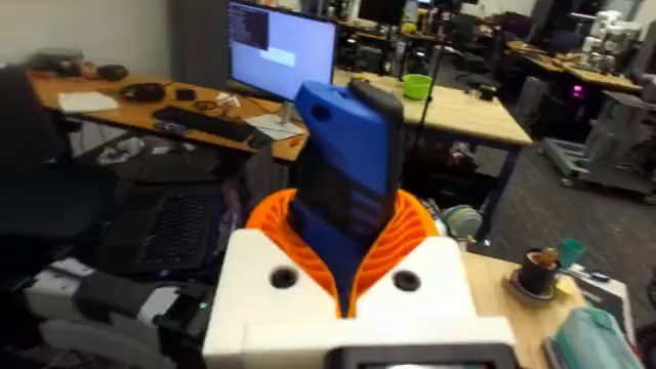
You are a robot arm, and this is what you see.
Depth estimate for the point at (575, 202), please.
[a] 3.42 meters
[b] 2.14 meters
a
Give the depth of the point at (40, 299) relative to the camera.
[a] 0.10 meters
[b] 0.46 meters
[c] 0.22 meters
b
Based on this photo, what's the distance between the point at (575, 202) and the point at (156, 31)?
[a] 8.58 meters
[b] 3.91 meters
b
Please verify whether the lens is less than 1.7 meters from the point at (202, 268).
[a] No
[b] Yes
b
Does the point at (156, 31) appear closer to the camera than the point at (435, 170) in this picture?
[a] Yes
[b] No
b
Which sits in front relative to the camera, the point at (494, 134) or the point at (130, 84)?
[a] the point at (494, 134)
[b] the point at (130, 84)
b
For the log: distance between the point at (130, 84) and the point at (435, 170)?
[a] 1.22 meters
[b] 2.76 meters
[c] 1.83 meters
[d] 4.16 meters
c
